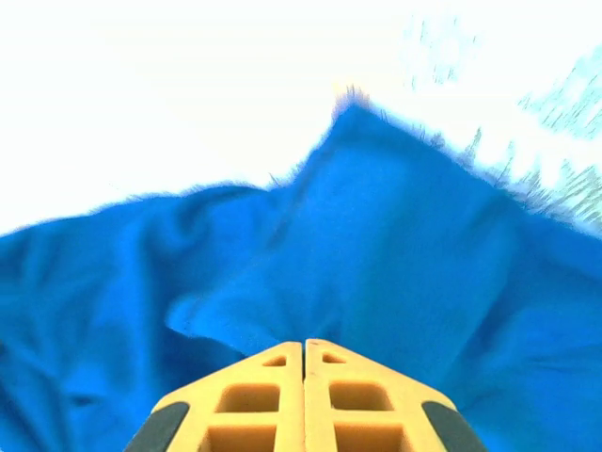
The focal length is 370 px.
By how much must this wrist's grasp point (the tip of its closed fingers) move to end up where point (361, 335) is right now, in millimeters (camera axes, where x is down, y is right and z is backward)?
(29, 33, -117)

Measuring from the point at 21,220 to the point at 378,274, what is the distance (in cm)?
35.0

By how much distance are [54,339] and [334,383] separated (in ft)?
0.977

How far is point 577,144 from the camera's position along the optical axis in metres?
0.197

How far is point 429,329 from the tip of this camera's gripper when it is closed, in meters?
0.134

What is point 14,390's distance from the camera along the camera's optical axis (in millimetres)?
277

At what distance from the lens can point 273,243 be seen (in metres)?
0.243

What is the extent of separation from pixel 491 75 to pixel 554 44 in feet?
0.114

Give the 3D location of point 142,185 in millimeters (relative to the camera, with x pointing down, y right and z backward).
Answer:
(-33, -132, -306)

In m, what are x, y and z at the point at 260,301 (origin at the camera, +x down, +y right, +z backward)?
(0.048, -0.026, -0.230)

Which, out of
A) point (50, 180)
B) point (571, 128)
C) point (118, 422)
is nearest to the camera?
point (571, 128)

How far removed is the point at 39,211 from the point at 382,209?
1.067ft

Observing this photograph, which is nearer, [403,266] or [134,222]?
[403,266]

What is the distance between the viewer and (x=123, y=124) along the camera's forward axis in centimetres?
32.3

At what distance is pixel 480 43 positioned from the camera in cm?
22.2

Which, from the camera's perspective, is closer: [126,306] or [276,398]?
[276,398]

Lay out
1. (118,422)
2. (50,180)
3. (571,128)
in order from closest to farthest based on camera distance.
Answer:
(571,128) → (118,422) → (50,180)

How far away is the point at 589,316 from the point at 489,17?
178 millimetres

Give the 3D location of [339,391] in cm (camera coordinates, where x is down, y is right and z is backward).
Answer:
(3.3, 0.7, -7.3)

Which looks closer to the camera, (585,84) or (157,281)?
(585,84)

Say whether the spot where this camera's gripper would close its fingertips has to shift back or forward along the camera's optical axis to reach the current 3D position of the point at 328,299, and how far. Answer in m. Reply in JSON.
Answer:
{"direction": "forward", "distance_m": 0.126}

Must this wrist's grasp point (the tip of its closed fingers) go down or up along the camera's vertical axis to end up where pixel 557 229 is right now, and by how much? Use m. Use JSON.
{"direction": "up", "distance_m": 0.032}

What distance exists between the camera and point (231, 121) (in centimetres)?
28.1

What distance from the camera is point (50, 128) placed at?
359 millimetres

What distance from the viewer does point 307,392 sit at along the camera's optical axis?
0.067 meters

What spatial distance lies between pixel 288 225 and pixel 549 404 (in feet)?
0.553

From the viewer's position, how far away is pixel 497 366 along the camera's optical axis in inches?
7.62
